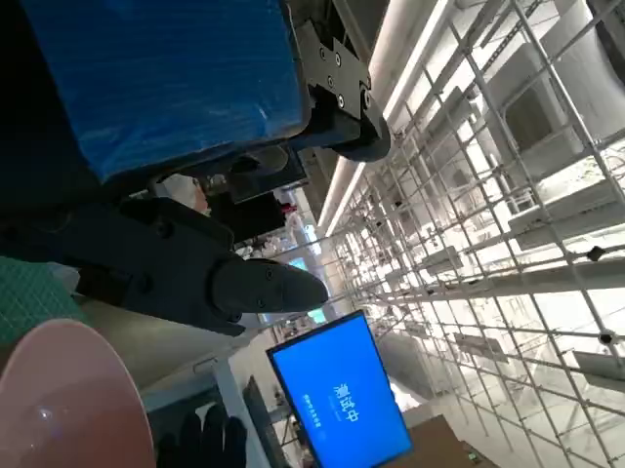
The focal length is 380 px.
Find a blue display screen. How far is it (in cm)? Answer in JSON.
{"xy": [342, 410], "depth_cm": 118.1}
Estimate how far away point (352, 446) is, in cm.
118.5
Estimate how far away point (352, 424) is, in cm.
118.8
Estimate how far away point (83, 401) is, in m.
0.356
